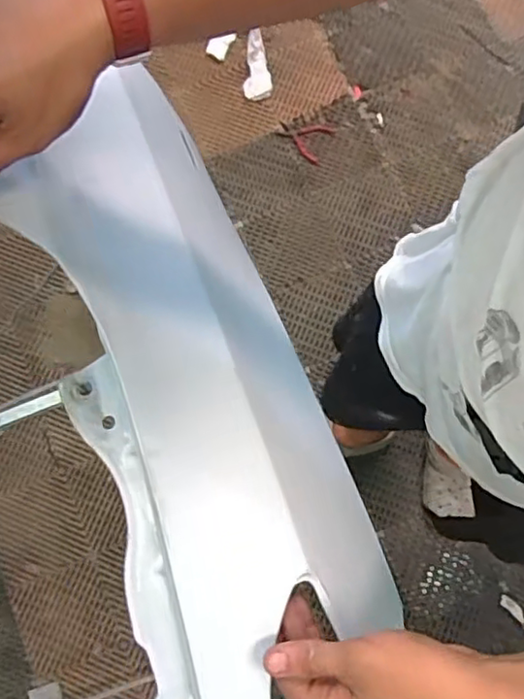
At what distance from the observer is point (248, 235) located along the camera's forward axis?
1.521 meters

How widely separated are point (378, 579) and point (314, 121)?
4.216 feet

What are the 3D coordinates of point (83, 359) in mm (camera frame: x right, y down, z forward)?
(-414, 26, 1427)

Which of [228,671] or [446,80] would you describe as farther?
[446,80]

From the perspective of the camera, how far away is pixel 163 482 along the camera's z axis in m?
0.413

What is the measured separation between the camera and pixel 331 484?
23.99 inches

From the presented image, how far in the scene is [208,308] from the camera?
543 mm

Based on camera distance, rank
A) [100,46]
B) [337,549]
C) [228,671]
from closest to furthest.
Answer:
[100,46]
[228,671]
[337,549]

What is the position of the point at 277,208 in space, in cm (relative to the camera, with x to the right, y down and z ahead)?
(3.6, -34.3, 153.2)

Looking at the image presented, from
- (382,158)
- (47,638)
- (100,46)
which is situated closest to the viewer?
(100,46)

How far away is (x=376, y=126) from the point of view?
5.212ft

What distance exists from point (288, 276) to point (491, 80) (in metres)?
0.724

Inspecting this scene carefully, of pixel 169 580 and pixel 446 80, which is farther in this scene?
pixel 446 80

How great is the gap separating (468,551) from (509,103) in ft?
3.576

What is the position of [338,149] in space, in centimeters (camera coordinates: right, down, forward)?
(18.9, -49.8, 157.1)

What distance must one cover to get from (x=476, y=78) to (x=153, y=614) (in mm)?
1585

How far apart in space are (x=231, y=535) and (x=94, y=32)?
1.086 ft

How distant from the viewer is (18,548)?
4.410ft

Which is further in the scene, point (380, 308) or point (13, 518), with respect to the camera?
point (13, 518)

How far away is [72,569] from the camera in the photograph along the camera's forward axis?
133.3 cm

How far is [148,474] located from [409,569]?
1.091m

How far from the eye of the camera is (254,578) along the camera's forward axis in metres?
0.438

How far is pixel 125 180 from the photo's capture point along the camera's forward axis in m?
0.532
